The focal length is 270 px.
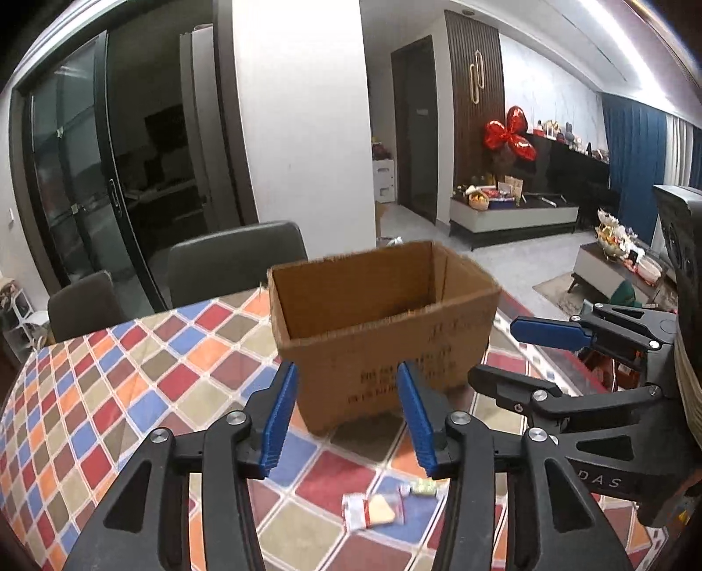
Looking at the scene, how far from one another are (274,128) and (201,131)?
452 mm

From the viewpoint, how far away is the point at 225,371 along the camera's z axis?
1.251 ft

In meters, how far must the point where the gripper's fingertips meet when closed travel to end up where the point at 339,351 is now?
0.09

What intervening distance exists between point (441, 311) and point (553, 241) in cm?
310.5

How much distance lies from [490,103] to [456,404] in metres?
2.69

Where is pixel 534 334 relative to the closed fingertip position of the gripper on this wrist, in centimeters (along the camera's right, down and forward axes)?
(12.5, -1.1, 1.8)

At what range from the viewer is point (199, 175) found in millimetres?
1196

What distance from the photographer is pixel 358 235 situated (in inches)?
55.96

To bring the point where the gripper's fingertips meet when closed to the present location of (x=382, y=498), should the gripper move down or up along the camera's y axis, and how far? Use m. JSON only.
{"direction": "down", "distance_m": 0.168}

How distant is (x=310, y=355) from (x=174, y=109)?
194.0cm

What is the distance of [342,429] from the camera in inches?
11.71

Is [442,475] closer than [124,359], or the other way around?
[442,475]

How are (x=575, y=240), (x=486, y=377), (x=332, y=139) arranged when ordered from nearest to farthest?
(x=486, y=377) → (x=332, y=139) → (x=575, y=240)

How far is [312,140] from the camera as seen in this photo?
1.07 metres

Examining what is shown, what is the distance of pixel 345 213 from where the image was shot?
1.33 metres

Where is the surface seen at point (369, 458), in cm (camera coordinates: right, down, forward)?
(2.4, 17.8, 26.3)

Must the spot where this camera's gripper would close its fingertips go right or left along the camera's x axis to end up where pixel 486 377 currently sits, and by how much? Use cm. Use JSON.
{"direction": "right", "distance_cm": 7.4}

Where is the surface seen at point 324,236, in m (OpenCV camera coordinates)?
(-0.124, -0.318, 1.365)

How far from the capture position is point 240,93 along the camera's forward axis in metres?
0.85

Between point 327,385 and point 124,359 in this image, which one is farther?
point 124,359

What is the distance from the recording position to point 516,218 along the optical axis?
2.10 meters

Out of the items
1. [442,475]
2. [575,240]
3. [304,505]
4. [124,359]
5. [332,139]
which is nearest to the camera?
[442,475]

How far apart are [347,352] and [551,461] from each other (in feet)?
0.60

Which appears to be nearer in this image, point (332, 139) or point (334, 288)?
point (334, 288)

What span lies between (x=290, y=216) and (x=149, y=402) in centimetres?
108.5

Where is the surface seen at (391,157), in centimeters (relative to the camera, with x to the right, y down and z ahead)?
(57.3, -185.8, 318.2)

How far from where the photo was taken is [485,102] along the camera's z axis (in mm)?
1740
